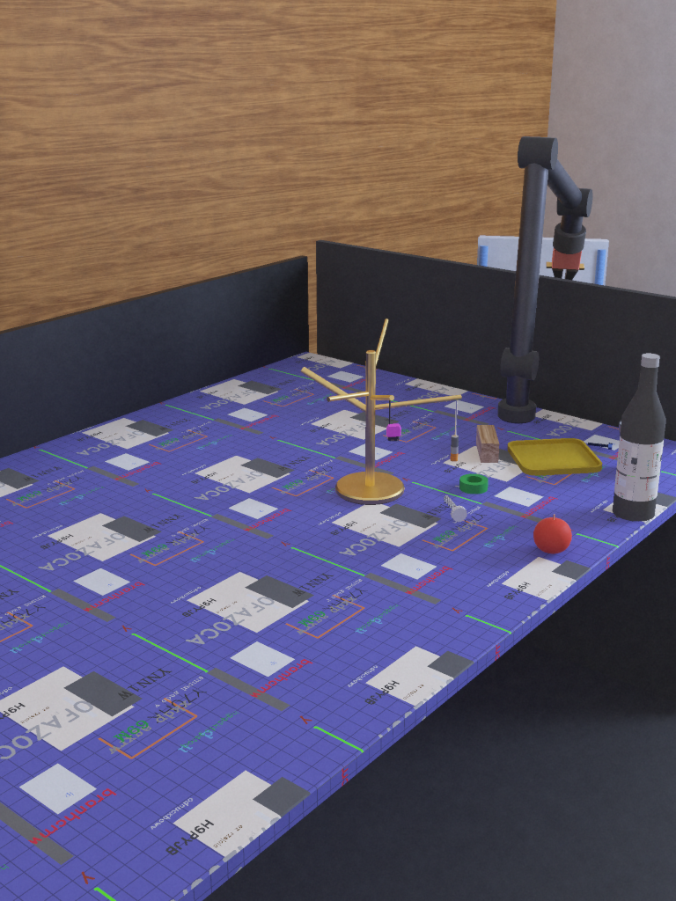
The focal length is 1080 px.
The camera sees pixel column 45, row 702 at a depth of 145 centimetres.
The depth of the block @ column 487, row 443 is 219 centimetres.
The nearer to the camera, of the bottle @ column 640, row 448 and the tray @ column 554, row 457, is the bottle.
The photo places pixel column 635, row 808 at a depth of 224 centimetres.
